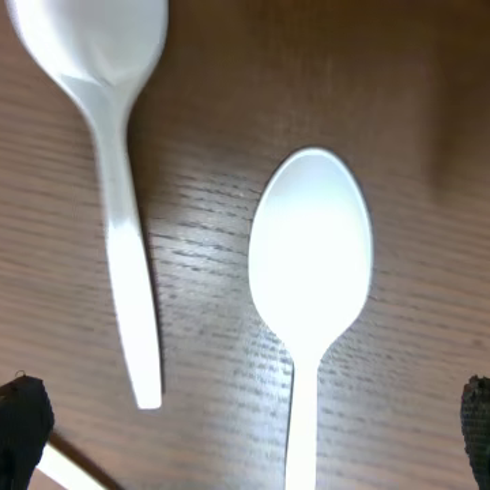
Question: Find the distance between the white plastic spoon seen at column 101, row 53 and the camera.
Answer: Its depth is about 11.4 centimeters.

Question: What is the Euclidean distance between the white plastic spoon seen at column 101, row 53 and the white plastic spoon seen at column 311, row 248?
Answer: That's roughly 7.9 centimeters.

